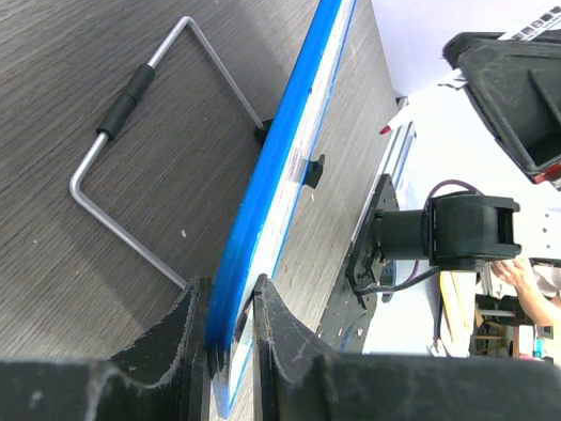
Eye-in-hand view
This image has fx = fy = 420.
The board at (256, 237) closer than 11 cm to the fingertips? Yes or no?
yes
